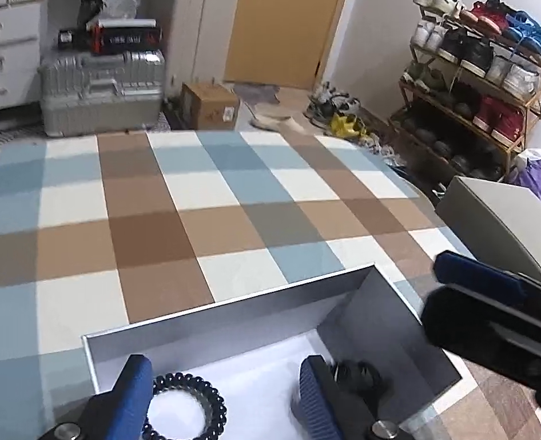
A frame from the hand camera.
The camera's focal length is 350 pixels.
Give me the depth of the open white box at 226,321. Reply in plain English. About 181 millimetres.
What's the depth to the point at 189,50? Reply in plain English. 1390 millimetres or so.
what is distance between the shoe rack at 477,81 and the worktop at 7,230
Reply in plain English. Around 1686 millimetres.
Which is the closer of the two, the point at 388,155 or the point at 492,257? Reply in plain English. the point at 492,257
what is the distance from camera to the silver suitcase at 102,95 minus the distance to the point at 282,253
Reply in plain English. I'd say 840 millimetres.
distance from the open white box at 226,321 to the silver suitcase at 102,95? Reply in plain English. Around 1250 millimetres, point to point.
